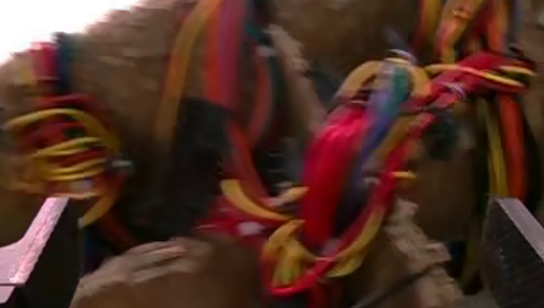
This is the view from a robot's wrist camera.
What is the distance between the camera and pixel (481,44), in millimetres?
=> 235
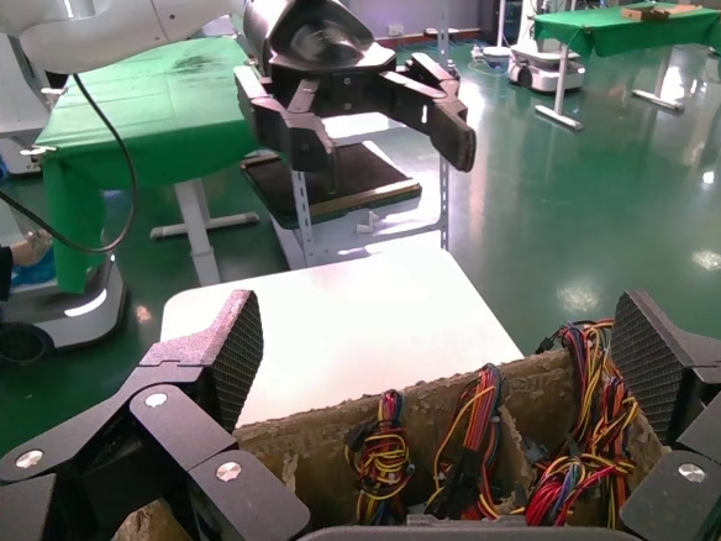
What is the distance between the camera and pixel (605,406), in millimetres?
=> 396
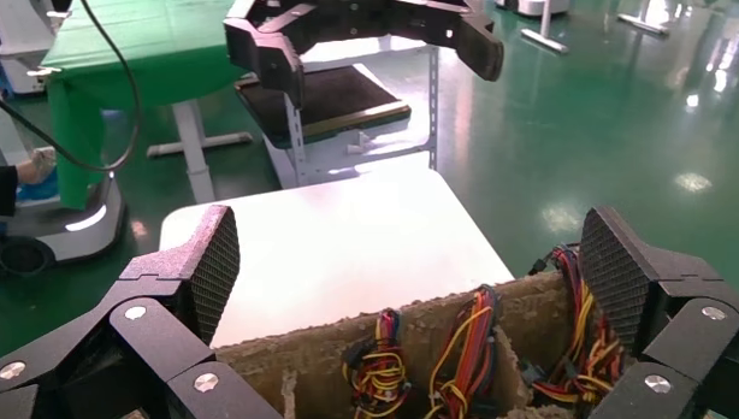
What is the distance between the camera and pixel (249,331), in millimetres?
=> 775
